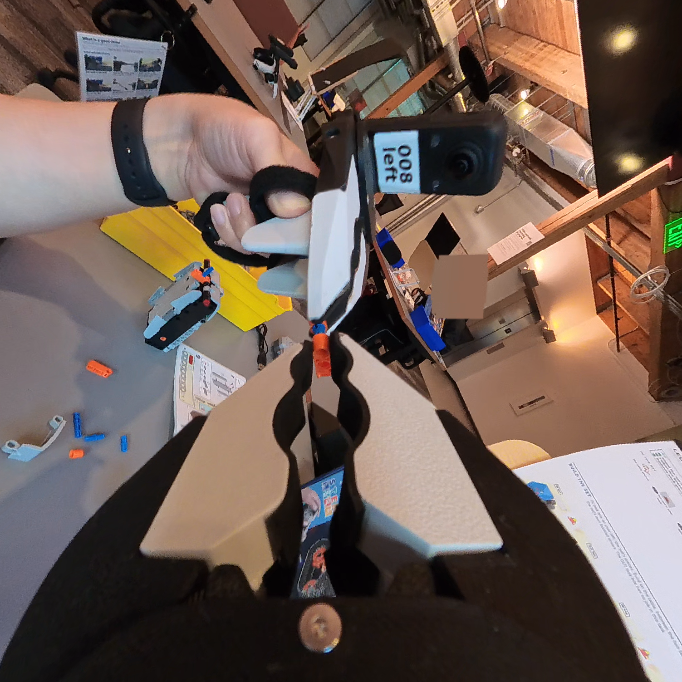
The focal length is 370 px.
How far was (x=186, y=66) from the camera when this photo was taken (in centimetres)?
159.3

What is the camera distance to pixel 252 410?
0.308 ft

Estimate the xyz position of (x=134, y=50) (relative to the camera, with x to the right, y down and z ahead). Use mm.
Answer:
(-675, -935, 1261)

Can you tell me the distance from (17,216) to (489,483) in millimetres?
340

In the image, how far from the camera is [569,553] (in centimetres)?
6.1

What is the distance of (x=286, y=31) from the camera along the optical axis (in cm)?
235.0

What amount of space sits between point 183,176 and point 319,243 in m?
0.14

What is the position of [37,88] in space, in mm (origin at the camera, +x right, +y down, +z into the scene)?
(-430, -352, 535)

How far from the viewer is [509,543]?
63 millimetres

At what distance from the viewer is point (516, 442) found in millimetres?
520

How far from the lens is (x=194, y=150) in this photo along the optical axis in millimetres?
239

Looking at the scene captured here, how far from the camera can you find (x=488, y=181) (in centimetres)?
24.3

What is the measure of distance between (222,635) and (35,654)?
0.088ft

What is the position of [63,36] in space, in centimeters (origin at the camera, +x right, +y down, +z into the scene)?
(-147.3, -159.2, 203.3)

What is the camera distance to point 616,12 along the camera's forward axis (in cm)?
240.7

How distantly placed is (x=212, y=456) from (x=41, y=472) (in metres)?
0.31

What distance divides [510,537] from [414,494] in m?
0.02
